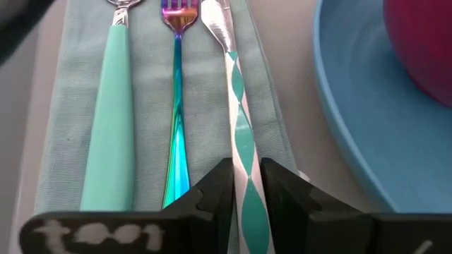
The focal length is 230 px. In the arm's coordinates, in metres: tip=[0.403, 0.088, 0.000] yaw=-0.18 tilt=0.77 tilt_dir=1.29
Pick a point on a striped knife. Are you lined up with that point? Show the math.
Striped knife: at (240, 127)
Going straight down, the gripper lands at: (248, 168)
Error right in the image ≈ -0.006 m
Error up in the image ≈ 0.016 m
Image right, in the arm's axes = (cos(yaw), sin(yaw)) = (cos(-0.18), sin(-0.18)) = (0.984, -0.179)
Image up, in the arm's axes = (-sin(yaw), cos(yaw)) = (0.179, 0.984)
Move = error right * image right + error up * image up = -0.006 * (0.984, -0.179) + 0.016 * (0.179, 0.984) = (-0.003, 0.017) m
Target = tip + move = (0.403, 0.088) + (-0.003, 0.017) = (0.400, 0.105) m
Distance to move = sqrt((-0.003)^2 + 0.017^2) = 0.017 m
Lined up (within 0.02 m)? 0.017 < 0.02, so yes
